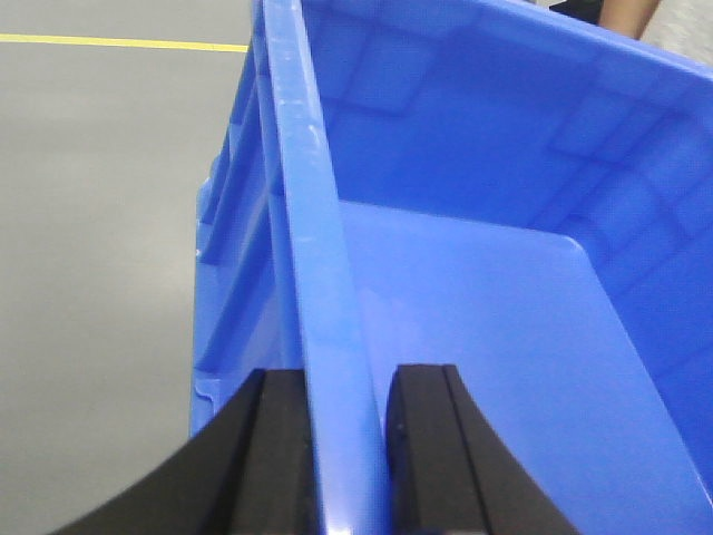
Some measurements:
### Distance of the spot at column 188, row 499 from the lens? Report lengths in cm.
Looks like 7.4 cm.

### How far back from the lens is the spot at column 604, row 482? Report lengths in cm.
The depth is 33.2 cm.

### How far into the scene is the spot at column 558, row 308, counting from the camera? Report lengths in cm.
Approximately 40.3 cm.

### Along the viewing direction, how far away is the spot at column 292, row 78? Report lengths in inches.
6.2 in, roughly.

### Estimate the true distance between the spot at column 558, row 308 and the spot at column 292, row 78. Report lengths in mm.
I get 314 mm.

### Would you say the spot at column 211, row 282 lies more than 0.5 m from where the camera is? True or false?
False

